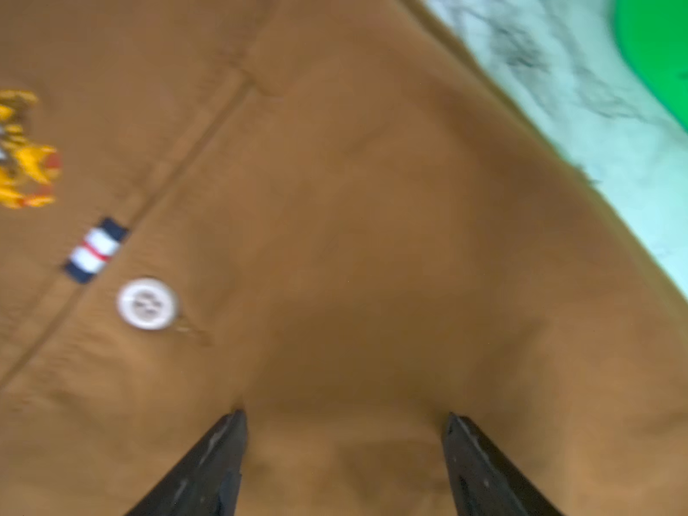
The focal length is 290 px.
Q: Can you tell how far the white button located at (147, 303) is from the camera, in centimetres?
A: roughly 8.7 centimetres
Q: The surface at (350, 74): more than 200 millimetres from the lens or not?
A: no
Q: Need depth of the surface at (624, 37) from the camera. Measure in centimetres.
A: roughly 11.7 centimetres
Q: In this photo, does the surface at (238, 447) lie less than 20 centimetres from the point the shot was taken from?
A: yes
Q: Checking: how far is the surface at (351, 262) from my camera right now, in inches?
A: roughly 3.7 inches
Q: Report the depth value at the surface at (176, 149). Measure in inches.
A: roughly 3.2 inches
